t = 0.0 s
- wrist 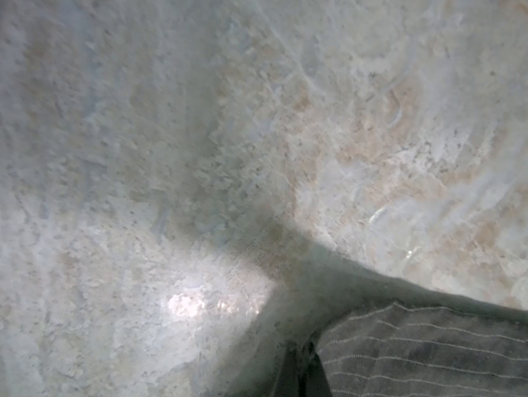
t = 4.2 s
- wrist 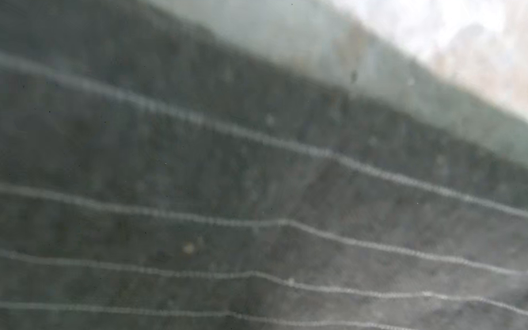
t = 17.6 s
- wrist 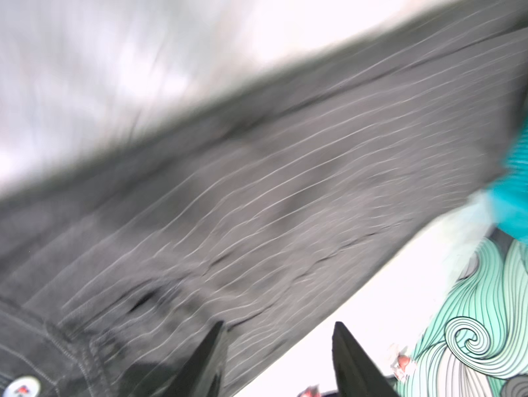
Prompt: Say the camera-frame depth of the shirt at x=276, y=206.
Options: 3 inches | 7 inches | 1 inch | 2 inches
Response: 7 inches

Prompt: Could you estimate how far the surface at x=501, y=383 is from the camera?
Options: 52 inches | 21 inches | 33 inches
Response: 21 inches

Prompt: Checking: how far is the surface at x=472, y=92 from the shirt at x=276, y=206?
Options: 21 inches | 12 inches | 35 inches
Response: 12 inches

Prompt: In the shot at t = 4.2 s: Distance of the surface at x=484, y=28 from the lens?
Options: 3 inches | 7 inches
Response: 3 inches

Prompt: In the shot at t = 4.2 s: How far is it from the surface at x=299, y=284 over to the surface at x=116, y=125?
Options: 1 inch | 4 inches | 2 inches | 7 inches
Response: 2 inches

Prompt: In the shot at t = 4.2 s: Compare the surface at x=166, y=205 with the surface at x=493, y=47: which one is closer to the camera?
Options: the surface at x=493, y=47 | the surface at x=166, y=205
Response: the surface at x=166, y=205

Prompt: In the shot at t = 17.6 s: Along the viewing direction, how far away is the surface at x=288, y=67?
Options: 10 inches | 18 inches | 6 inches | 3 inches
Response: 6 inches

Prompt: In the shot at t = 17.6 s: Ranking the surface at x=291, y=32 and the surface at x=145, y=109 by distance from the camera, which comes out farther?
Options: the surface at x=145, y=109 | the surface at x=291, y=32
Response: the surface at x=291, y=32

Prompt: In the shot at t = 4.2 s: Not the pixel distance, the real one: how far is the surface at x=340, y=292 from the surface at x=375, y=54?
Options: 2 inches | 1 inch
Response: 2 inches

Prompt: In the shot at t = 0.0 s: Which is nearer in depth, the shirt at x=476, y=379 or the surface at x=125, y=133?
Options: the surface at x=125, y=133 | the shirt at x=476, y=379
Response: the surface at x=125, y=133

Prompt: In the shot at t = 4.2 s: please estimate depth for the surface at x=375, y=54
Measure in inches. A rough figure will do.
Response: 3 inches

